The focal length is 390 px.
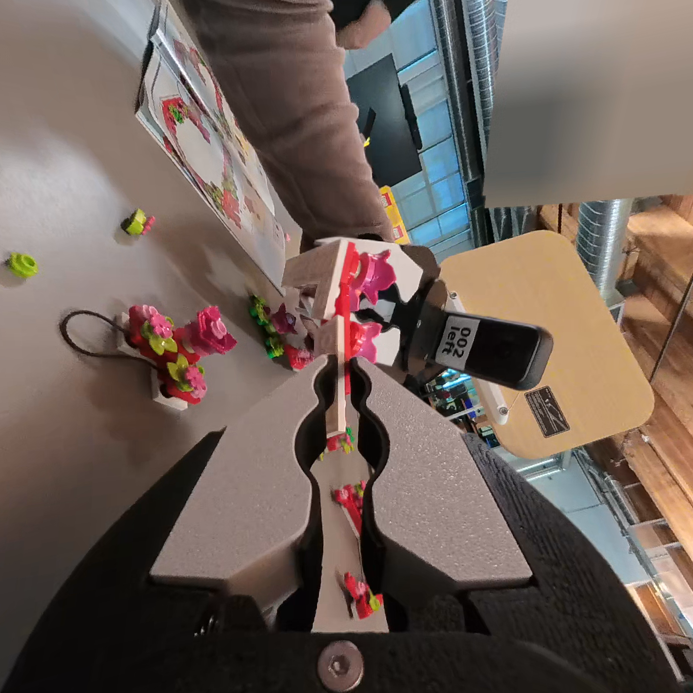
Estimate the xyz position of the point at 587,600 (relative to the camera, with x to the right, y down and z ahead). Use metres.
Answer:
(0.037, 0.040, 0.057)

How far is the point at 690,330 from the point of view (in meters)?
4.217

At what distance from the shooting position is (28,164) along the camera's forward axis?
15.0 cm

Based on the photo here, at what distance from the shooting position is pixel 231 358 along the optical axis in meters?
0.229

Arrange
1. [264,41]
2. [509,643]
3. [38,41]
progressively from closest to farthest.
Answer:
[509,643] → [38,41] → [264,41]

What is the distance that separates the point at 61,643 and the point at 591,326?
697 millimetres

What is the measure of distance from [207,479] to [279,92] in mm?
312

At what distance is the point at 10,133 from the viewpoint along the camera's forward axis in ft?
0.489

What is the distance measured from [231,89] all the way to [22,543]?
0.324 m

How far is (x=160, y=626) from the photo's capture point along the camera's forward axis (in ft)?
0.173

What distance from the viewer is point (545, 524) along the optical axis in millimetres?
69

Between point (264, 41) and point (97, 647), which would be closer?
point (97, 647)

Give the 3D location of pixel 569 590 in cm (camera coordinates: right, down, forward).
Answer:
(3.5, 3.9, 5.8)

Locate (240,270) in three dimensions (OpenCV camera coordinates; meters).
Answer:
(-0.079, -0.053, 0.300)

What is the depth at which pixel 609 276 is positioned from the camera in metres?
4.002

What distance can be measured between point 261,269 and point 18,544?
0.280 metres

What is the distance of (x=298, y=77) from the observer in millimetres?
308

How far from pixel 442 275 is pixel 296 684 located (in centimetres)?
64.3

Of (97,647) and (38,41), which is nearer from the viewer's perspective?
(97,647)

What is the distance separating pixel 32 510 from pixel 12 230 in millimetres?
89

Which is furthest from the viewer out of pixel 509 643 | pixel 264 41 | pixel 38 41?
pixel 264 41

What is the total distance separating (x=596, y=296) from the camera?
626 millimetres

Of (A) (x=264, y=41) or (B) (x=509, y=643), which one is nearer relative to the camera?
(B) (x=509, y=643)
